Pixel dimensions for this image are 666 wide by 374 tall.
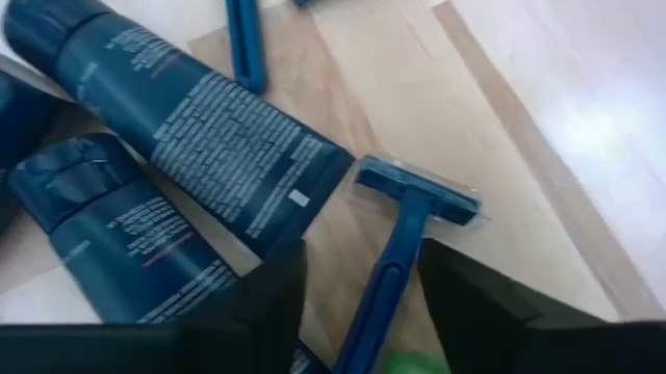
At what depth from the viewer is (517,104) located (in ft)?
0.409

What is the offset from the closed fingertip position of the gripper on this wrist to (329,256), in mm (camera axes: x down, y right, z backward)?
(2, -12, 0)

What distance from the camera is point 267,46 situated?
0.124 metres

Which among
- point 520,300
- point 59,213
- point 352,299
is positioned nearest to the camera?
point 520,300

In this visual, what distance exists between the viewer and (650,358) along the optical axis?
0.037 metres

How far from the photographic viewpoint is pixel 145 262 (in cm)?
8.9

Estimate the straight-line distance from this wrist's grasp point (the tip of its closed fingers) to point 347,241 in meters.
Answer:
0.007

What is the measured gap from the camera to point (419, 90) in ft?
0.406

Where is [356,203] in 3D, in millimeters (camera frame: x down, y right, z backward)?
(4, 7, -114)

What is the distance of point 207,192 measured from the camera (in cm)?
10.3

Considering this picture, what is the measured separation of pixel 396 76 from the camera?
0.124 metres

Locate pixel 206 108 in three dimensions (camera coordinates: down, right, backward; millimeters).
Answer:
(-26, -40, -105)

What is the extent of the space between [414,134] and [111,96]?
3.81 inches

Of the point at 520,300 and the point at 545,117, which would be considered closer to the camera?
the point at 520,300

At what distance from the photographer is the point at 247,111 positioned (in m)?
0.109

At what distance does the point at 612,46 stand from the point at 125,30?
0.177 meters

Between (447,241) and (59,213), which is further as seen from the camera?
(447,241)

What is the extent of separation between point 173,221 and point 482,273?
0.085m

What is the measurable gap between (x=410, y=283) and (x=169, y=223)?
0.076 metres

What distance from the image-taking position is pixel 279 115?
0.111 m

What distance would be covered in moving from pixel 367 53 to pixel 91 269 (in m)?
0.111

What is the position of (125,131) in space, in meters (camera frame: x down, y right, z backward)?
(-0.017, -0.062, -0.099)

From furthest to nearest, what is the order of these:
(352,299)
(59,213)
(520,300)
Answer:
1. (352,299)
2. (59,213)
3. (520,300)

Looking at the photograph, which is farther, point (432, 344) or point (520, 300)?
point (432, 344)

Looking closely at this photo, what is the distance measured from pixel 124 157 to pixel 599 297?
159 mm

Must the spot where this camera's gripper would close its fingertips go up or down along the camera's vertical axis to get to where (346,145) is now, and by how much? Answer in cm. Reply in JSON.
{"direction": "up", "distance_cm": 3.5}

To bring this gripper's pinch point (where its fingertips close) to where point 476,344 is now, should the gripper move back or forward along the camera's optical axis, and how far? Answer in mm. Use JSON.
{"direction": "back", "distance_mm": 37}
